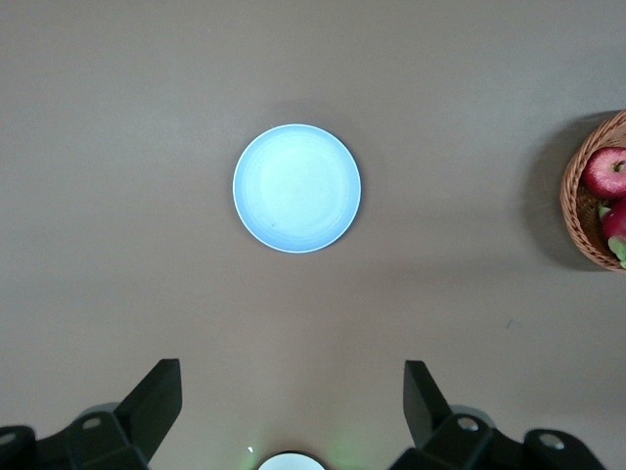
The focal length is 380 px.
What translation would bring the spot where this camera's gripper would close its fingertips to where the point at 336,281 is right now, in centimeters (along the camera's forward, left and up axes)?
(47.2, -4.5, -0.8)

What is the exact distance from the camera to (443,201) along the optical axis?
605mm

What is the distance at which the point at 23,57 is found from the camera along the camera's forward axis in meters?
0.59

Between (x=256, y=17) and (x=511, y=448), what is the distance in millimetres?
623

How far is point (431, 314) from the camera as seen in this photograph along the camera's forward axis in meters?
0.64

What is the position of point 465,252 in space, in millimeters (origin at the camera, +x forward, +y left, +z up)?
(619, -244, -21)

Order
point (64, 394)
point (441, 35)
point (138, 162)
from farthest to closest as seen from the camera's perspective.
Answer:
1. point (64, 394)
2. point (138, 162)
3. point (441, 35)

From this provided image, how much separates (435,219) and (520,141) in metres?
0.17

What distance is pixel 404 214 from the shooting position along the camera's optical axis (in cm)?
61.1

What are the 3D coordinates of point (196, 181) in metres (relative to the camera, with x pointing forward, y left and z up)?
(0.614, 0.195, 0.093)

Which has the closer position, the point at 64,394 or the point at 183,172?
the point at 183,172

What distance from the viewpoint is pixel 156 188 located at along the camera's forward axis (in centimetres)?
61.9

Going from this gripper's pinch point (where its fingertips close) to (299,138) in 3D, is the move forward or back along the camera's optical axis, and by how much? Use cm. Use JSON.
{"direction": "forward", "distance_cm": 42.1}

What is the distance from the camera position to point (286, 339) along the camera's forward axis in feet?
2.16

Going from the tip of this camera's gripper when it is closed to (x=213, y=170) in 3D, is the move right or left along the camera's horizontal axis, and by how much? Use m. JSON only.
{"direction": "left", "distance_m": 0.154}

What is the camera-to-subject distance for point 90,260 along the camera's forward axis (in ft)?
2.12

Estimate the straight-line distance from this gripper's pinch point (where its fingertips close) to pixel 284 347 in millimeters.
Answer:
516

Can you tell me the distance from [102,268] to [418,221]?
54.0 cm

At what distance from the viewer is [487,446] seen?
0.319 ft

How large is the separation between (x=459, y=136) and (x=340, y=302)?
32.6cm

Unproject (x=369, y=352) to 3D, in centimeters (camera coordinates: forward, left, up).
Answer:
(65.8, -9.2, -19.6)

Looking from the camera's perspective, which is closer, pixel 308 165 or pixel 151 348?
pixel 308 165

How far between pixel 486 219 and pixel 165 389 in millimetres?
581

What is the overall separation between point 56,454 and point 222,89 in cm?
57.1

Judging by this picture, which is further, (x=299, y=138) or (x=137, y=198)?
(x=137, y=198)

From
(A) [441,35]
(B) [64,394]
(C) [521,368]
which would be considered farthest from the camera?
(B) [64,394]

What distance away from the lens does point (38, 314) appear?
2.195 feet
